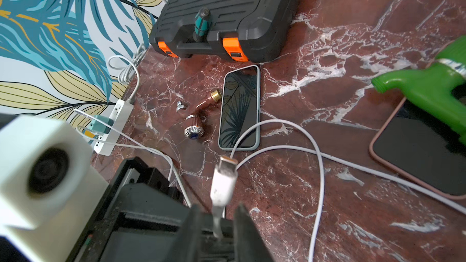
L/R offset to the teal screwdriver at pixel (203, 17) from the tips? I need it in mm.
27 mm left
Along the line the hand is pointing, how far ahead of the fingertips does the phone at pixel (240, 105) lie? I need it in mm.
About 224 mm
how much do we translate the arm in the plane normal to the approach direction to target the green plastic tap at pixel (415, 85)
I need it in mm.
206 mm right; 33 mm up
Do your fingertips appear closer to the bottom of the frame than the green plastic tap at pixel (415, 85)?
Yes
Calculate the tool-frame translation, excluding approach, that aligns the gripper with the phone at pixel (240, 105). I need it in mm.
40 mm right; 38 mm down
